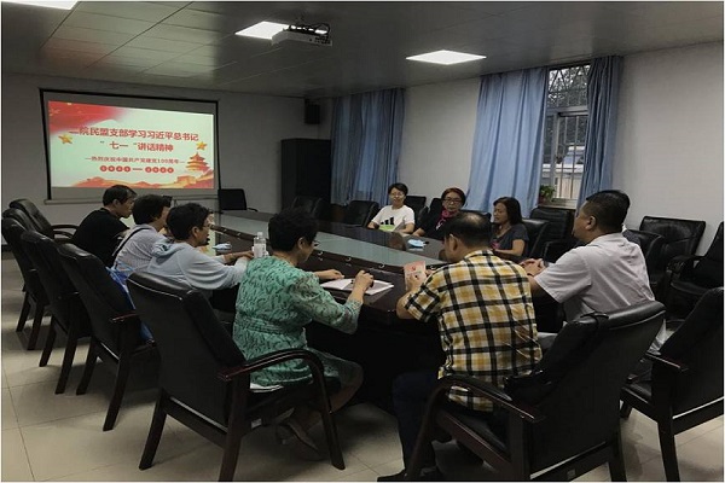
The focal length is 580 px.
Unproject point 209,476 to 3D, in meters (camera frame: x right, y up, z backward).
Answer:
(-0.58, -0.89, -2.20)

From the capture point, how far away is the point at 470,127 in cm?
679

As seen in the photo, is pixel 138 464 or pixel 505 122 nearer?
pixel 138 464

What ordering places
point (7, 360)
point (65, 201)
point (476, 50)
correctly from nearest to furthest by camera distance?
point (7, 360) < point (476, 50) < point (65, 201)

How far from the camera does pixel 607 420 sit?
1797 millimetres

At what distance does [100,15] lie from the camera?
3994 mm

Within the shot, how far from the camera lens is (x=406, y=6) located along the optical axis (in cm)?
369

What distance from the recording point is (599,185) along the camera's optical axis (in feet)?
17.6

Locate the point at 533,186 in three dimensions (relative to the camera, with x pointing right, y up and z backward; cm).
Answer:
(177, 57, -604)

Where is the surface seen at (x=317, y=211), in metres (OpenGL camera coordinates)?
(-0.51, 0.33, -6.54)

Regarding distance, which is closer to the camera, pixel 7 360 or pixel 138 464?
pixel 138 464

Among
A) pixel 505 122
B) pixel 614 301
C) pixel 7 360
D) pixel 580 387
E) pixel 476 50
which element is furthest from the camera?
pixel 505 122

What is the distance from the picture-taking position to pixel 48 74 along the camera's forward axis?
7.02 meters

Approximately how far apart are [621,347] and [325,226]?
11.1 ft

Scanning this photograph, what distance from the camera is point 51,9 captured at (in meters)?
3.88

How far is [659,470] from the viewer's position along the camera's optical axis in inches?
89.8

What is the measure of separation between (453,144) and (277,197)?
3361mm

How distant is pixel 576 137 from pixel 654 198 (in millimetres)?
1193

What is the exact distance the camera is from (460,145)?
6.92 m

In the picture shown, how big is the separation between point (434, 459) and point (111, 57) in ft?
17.0

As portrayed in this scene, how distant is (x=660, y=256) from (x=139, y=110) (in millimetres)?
6553

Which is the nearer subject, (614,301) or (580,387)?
(580,387)

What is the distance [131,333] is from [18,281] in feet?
12.3
